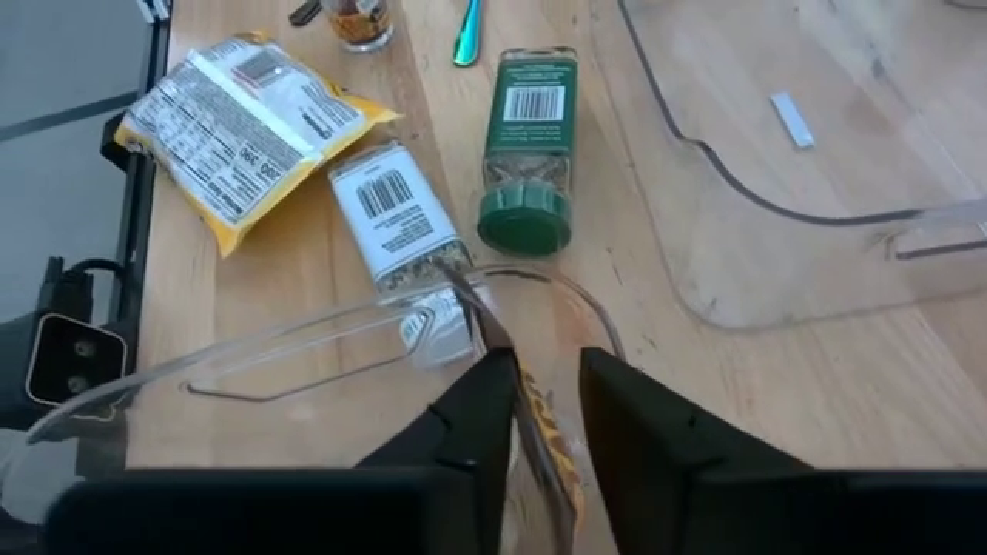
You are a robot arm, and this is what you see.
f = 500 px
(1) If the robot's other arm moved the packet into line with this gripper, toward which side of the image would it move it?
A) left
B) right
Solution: B
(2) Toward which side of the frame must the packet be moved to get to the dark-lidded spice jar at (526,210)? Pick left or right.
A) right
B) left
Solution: A
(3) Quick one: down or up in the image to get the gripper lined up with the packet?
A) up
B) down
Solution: A
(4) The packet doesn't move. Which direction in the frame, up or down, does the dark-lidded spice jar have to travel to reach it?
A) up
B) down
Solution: A
